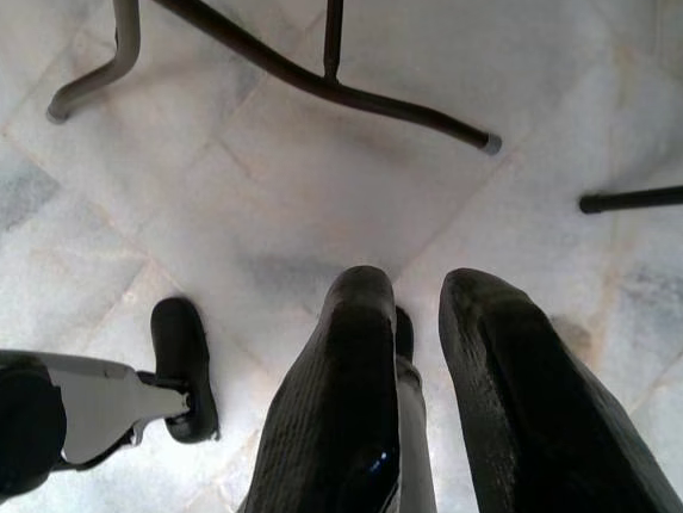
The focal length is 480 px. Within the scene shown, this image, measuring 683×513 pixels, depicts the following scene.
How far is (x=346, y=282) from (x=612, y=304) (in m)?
0.623

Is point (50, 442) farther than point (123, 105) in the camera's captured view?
No

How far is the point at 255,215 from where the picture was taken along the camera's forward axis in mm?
666

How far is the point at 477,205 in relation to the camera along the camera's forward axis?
64.1cm

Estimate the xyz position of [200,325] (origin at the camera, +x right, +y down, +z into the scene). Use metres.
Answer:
(-0.193, 0.094, 0.663)

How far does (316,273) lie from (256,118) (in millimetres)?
234

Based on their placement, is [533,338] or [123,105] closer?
[533,338]

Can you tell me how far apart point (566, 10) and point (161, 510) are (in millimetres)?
876

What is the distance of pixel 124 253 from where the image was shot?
2.244 ft

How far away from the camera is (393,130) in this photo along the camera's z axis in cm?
65.5

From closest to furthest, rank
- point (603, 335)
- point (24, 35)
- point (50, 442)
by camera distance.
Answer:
1. point (50, 442)
2. point (603, 335)
3. point (24, 35)

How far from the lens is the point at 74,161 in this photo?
703 mm

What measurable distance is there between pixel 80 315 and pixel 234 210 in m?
0.268

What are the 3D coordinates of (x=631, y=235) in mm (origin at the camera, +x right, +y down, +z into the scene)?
(378, -27, 622)

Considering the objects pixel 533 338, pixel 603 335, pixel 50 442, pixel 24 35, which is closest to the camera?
pixel 533 338

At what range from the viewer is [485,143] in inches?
24.33

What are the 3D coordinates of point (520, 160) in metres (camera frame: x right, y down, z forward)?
(0.239, -0.129, 0.639)

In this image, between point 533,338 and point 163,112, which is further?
point 163,112

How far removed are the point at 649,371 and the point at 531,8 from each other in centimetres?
50.7

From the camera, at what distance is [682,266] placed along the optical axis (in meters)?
0.615

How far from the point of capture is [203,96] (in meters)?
0.686

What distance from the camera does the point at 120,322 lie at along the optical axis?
678 millimetres

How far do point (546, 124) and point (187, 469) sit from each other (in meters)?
0.671
